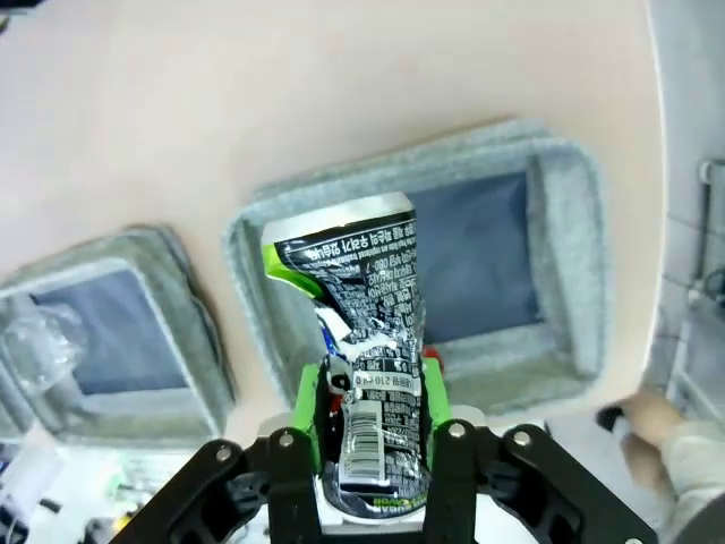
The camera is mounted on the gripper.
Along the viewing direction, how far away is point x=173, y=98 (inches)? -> 12.5 in
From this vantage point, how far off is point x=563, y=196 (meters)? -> 0.277 m
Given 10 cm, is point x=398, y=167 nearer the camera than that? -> no
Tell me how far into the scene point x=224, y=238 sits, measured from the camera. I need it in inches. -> 11.7 in
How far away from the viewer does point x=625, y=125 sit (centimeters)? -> 30.8 cm
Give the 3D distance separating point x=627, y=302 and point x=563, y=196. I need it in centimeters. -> 19.0 cm
